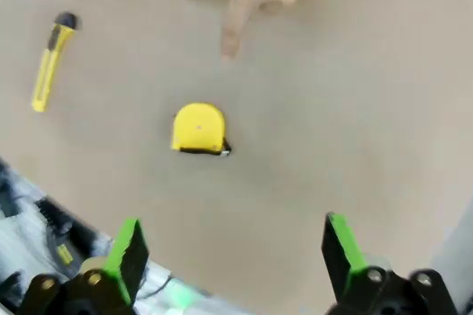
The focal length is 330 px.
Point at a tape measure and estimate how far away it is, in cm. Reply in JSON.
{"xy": [198, 129], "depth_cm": 36.9}
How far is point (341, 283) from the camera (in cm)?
10.6
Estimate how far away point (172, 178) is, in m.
0.402
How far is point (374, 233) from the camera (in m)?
0.389
